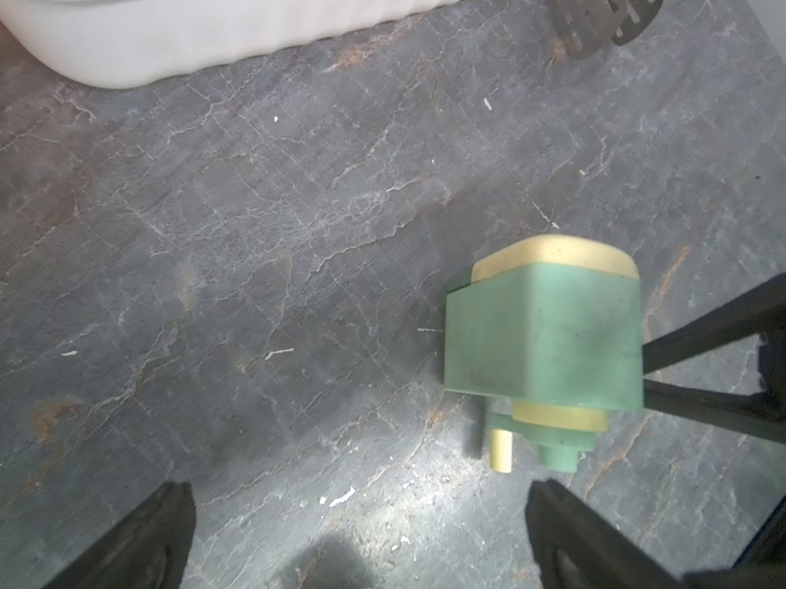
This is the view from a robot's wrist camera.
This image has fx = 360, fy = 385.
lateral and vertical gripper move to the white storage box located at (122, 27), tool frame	left by 91 mm / up by 111 mm
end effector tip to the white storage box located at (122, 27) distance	179 mm
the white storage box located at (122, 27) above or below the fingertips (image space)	above
